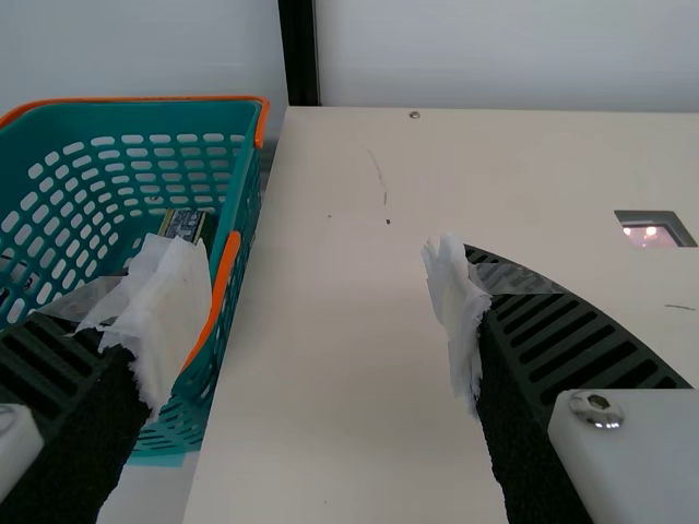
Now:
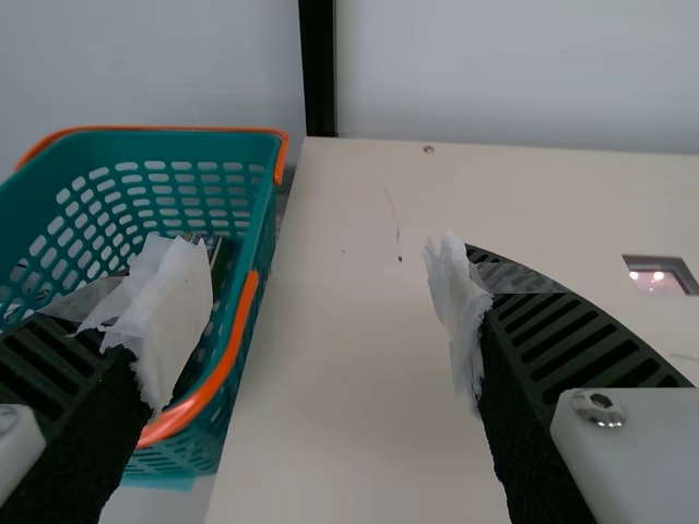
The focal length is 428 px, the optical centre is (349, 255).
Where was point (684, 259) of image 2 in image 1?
[676, 213]
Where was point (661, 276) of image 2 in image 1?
[654, 231]
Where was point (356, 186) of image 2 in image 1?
[341, 153]
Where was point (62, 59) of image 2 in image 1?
[29, 32]
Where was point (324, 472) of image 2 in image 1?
[316, 435]
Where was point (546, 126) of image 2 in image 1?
[534, 88]
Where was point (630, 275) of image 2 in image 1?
[623, 231]
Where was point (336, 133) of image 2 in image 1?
[320, 102]
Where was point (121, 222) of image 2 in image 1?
[100, 200]
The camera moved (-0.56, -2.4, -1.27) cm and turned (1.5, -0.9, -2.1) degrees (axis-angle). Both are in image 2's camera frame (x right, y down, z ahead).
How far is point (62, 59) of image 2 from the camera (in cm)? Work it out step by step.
In image 1: (29, 32)
Lens distortion: small
With the camera's turn undone = (29, 32) rotated by (-1.5, 0.9, 2.1) degrees = (51, 37)
Disparity in y = 37 - 59 = -22 px
Pixels from centre = 37 - 255 = -218 px
Depth = (focal length · move down - pixels from centre · move ahead) / disparity = (428 · (-2.4) - (-218) · (-1.27)) / (-22) = (-1027.2 - 276.86) / (-22) = -1304.06 / (-22) = 59.3 cm
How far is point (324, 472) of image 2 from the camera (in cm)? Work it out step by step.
In image 1: (316, 435)
Lens distortion: small
With the camera's turn undone = (316, 435) rotated by (-1.5, 0.9, 2.1) degrees = (316, 447)
Disparity in y = 447 - 472 = -25 px
Pixels from centre = 447 - 255 = 192 px
Depth = (focal length · move down - pixels from centre · move ahead) / disparity = (428 · (-2.4) - 192 · (-1.27)) / (-25) = (-1027.2 - (-243.84)) / (-25) = -783.36 / (-25) = 31.3 cm
